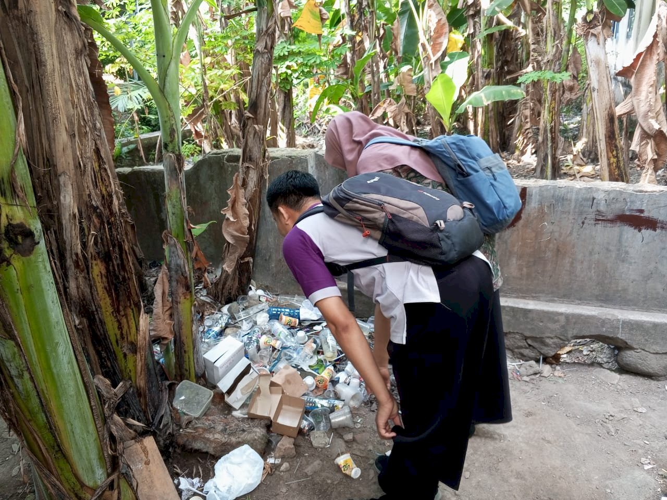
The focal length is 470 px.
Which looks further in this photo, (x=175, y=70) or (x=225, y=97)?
(x=225, y=97)

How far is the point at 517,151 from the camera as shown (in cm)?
466

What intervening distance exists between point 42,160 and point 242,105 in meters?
3.19

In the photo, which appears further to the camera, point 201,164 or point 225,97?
point 225,97

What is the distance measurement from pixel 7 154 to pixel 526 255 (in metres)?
2.56

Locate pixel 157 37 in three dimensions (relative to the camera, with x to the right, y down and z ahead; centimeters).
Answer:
(-72, -87, 193)

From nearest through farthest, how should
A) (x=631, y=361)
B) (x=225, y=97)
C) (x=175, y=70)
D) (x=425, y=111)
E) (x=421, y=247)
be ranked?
(x=421, y=247)
(x=175, y=70)
(x=631, y=361)
(x=225, y=97)
(x=425, y=111)

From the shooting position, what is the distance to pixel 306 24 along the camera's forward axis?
129 inches

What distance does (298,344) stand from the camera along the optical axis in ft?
9.71

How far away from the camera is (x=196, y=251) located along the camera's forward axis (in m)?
2.42

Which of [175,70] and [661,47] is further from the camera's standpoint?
[661,47]

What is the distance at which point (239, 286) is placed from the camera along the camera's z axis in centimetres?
338

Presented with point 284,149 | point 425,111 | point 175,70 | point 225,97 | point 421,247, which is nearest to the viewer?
point 421,247

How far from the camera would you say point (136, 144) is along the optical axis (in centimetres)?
464

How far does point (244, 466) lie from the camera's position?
6.82ft

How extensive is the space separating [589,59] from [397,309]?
8.85ft

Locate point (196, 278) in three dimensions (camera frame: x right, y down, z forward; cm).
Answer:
(-109, 23, 375)

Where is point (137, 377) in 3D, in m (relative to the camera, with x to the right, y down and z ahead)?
(-0.77, 0.50, 1.84)

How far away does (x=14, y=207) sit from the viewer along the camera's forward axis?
111cm

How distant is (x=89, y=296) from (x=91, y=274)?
7 cm

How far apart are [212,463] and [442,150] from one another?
1.69 metres

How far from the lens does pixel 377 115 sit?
139 inches

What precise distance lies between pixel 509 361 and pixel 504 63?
314 centimetres
